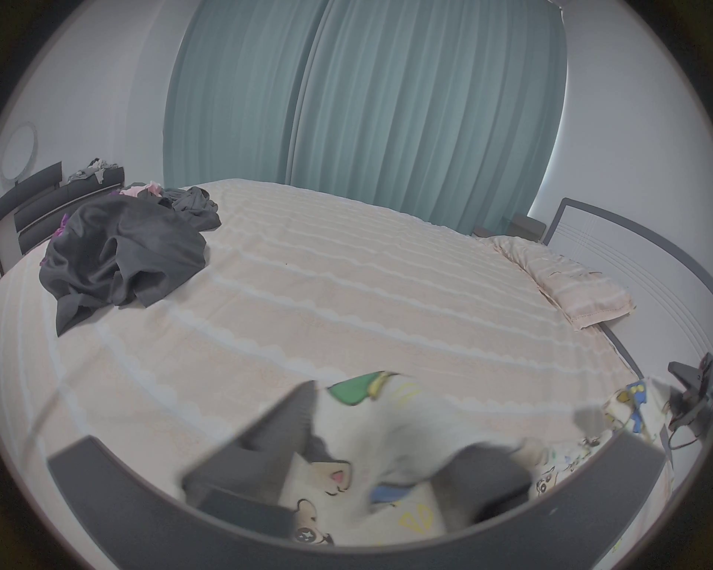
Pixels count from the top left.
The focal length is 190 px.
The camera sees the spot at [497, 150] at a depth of 0.914 metres.
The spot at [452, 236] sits 0.776 metres from the camera.
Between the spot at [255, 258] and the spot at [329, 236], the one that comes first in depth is the spot at [255, 258].
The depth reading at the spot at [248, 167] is 1.218 metres.
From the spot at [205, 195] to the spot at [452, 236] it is 0.913 metres.
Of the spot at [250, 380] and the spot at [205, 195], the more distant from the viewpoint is the spot at [205, 195].
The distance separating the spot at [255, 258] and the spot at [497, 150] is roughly 1.514 metres.
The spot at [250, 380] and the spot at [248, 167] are 1.640 metres apart.
